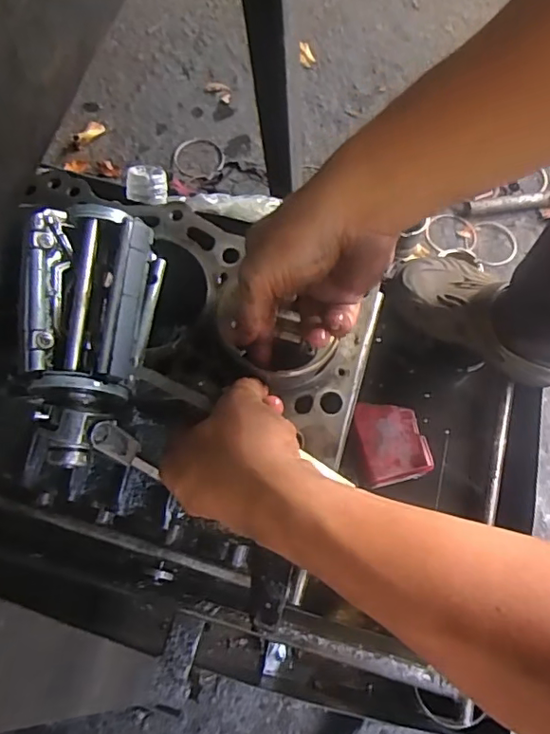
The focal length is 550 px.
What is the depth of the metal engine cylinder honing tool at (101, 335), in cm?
35.8
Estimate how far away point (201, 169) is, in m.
1.097
